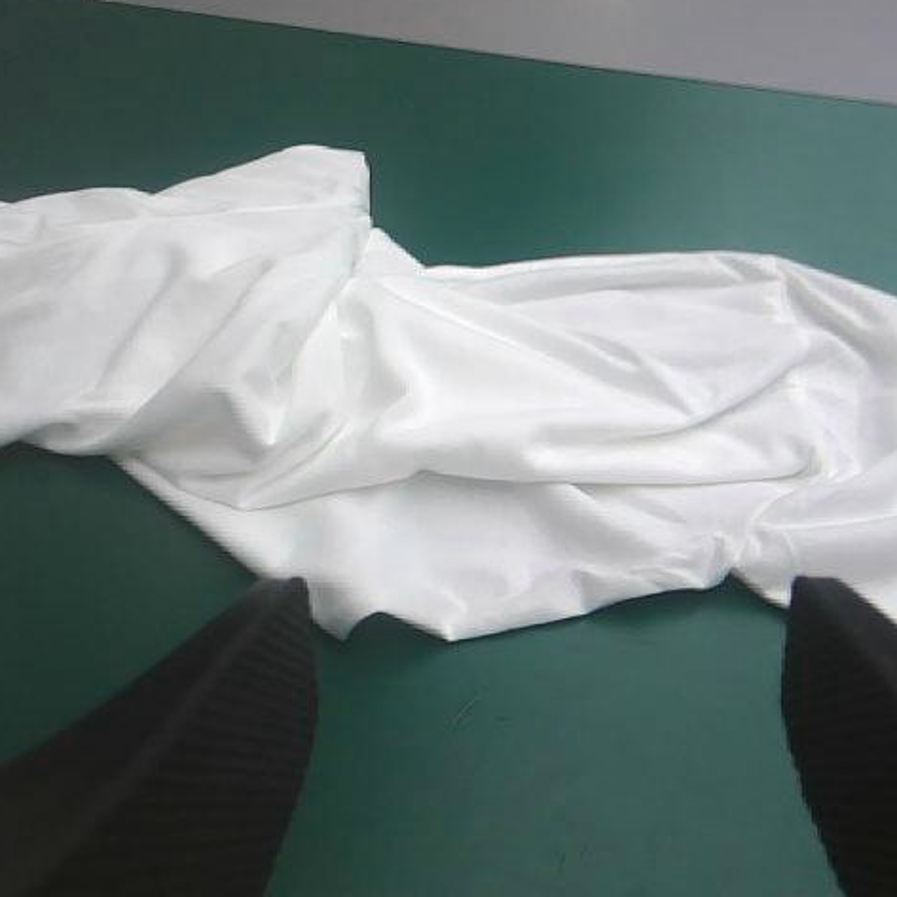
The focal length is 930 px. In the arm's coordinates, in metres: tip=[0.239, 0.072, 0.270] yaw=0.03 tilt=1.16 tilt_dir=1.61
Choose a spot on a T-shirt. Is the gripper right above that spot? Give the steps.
T-shirt: at (524, 442)
Where the gripper would land: below the picture
Error right in the picture ≈ -0.008 m
Error up in the picture ≈ 0.192 m
Picture right, in the arm's axes = (cos(yaw), sin(yaw)) = (cos(0.03), sin(0.03)) = (1.000, 0.030)
Picture up, in the arm's axes = (-sin(yaw), cos(yaw)) = (-0.030, 1.000)
Move = error right × picture right + error up × picture up = -0.008 × (1.000, 0.030) + 0.192 × (-0.030, 1.000) = (-0.014, 0.192) m
Goal = tip + move = (0.239, 0.072) + (-0.014, 0.192) = (0.225, 0.264) m
Distance to move = √((-0.014)² + 0.192²) = 0.193 m
Lined up (within 0.02 m)? 0.193 ≥ 0.02, so no
